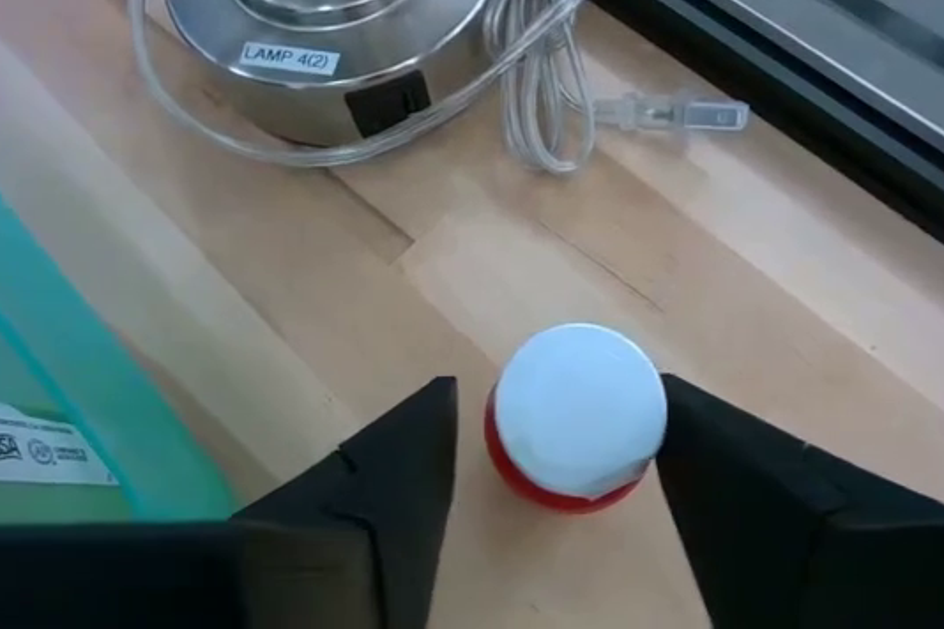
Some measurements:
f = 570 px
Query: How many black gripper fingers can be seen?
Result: Two.
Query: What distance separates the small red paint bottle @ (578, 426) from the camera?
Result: roughly 0.087 metres
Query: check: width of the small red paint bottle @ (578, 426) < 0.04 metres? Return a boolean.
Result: true
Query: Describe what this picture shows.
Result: Two black gripper fingers are on either side of a red object with a round white top on a wooden surface, with a labelled metal lamp base, a coiled clear cord and a teal-green object nearby.
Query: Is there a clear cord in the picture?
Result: Yes, there is.
